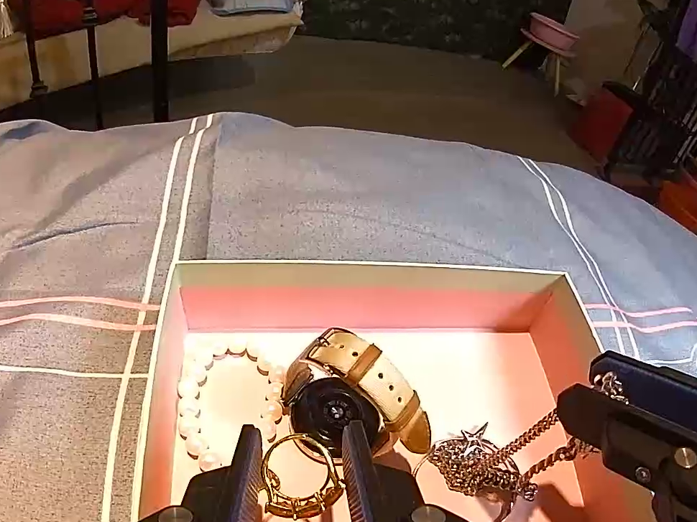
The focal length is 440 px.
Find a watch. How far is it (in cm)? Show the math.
Pixel: (338, 352)
Edges: (295, 359), (420, 405)
Span in the image = sqrt((420 - 295)^2 + (405 - 359)^2) = 133 px
Actual span ≈ 5.0 cm
Distance = focal length * actual span / span in the image = 440 * 5.0 / 133 = 16.5 cm
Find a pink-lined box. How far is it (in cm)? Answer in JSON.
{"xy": [485, 342], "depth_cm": 23.3}
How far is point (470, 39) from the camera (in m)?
2.113
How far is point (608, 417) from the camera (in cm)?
10.4
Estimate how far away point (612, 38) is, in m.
1.838
